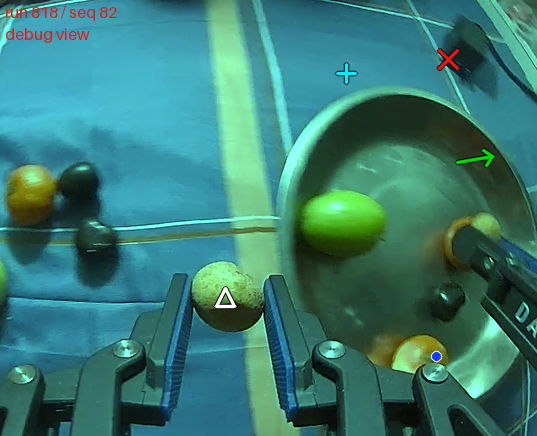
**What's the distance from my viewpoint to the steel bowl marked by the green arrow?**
25.3 centimeters

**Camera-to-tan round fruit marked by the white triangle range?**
11.4 centimeters

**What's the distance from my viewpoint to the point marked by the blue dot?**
18.5 centimeters

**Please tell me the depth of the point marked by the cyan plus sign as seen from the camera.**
27.0 centimeters

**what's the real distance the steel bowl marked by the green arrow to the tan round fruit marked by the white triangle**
26.5 centimeters

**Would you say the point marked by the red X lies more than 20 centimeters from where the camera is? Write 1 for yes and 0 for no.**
1

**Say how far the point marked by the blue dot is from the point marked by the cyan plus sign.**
22.8 centimeters

